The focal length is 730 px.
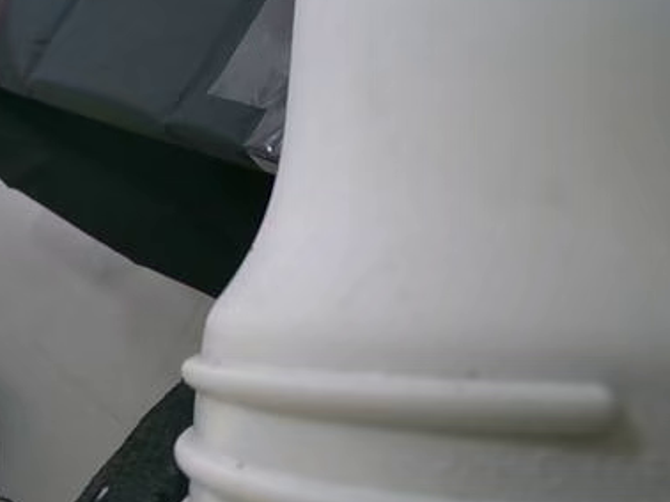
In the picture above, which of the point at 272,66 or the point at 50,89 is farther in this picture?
the point at 50,89

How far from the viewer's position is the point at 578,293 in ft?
0.19

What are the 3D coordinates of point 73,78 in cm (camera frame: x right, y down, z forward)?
(-13.8, -9.0, 40.4)

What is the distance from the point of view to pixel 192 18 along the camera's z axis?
341 millimetres

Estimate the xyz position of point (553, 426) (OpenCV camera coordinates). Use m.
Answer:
(0.017, 0.014, 0.053)

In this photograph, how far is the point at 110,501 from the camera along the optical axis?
0.07 meters

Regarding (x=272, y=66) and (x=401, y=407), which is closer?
(x=401, y=407)

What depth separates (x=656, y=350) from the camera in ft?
0.18

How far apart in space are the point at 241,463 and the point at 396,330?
0.060 feet

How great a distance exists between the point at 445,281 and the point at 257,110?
22.3cm

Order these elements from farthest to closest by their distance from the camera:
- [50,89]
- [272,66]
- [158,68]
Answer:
1. [50,89]
2. [158,68]
3. [272,66]

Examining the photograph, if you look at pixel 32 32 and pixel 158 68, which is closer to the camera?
pixel 158 68

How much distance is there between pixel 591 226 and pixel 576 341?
1.0 centimetres

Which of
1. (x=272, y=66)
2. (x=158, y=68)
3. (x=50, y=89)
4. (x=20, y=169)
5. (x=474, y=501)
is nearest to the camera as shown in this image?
(x=474, y=501)

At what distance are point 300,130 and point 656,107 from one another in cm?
3.3

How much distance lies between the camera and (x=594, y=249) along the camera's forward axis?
5.9 centimetres

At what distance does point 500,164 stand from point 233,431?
33mm

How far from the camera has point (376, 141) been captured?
67mm

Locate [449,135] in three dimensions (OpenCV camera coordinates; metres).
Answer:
(0.010, -0.010, 0.064)

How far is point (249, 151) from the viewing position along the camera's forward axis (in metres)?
0.27

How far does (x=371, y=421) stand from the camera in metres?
0.06

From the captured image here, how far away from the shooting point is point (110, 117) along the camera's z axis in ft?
1.20

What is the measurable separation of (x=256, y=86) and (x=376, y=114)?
0.22 m
